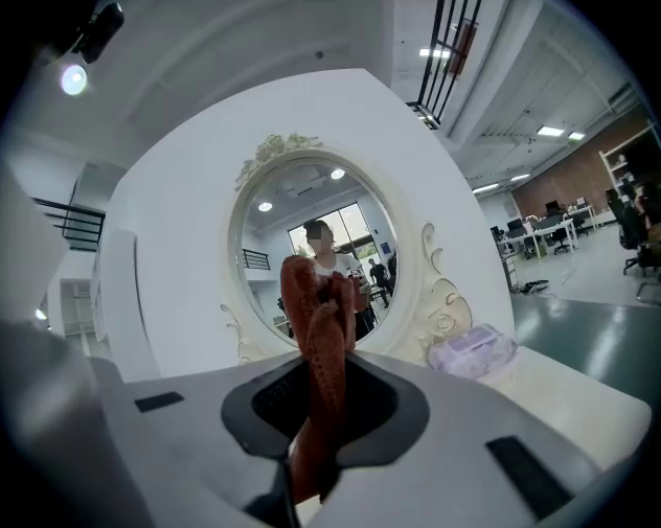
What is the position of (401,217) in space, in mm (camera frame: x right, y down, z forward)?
(161, -106, 335)

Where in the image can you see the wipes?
(473,348)

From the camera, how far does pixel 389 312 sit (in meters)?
0.34

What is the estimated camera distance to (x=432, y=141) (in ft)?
1.24

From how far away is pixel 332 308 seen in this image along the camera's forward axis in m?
0.10

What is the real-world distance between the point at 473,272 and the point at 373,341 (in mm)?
303

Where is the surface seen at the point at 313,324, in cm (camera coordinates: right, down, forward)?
(-1.1, 3.7, 9.2)

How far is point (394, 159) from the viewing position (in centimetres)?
37.7

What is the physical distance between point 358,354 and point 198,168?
0.86 meters

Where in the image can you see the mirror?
(267,235)

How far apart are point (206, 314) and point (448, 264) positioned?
716 millimetres

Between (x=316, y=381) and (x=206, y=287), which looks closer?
(x=316, y=381)

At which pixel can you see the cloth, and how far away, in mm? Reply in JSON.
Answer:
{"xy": [319, 352], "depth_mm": 87}

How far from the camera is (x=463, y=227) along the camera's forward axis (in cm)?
33.3

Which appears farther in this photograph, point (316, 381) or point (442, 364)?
point (442, 364)

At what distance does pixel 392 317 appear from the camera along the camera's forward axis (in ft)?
1.09

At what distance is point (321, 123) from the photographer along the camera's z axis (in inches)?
16.68

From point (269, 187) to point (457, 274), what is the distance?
0.58 m

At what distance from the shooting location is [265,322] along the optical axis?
406mm

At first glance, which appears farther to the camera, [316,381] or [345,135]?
[345,135]
